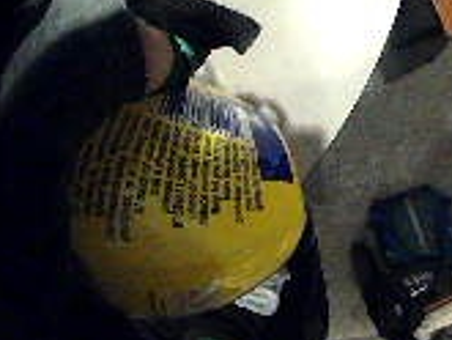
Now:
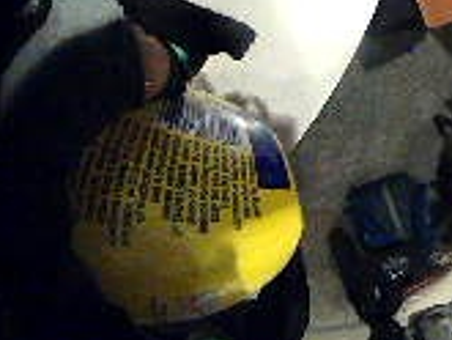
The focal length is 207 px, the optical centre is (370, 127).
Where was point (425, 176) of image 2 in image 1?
[450, 190]
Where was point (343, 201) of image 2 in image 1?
[365, 215]
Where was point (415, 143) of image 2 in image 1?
[438, 156]
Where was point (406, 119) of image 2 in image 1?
[430, 131]
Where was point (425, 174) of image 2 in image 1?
[449, 187]
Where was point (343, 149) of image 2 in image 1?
[366, 162]
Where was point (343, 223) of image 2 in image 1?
[365, 237]
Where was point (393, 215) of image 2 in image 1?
[416, 229]
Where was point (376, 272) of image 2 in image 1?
[398, 288]
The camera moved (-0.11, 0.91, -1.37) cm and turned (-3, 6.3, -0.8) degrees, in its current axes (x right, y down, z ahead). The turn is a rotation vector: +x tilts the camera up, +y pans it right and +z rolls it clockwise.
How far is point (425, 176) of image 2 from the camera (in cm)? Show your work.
Match in image 1: (450, 190)
Lens distortion: too large to triangulate
Estimated depth: about 123.5 cm
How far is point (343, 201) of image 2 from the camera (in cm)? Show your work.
Match in image 1: (365, 215)
Lens distortion: small
Corrected for the turn = (365, 215) rotated by (3, -6.3, 0.8) degrees = (341, 203)
Disparity in x = 341 - 343 = -2 px, too small to triangulate
Estimated depth: about 106.6 cm
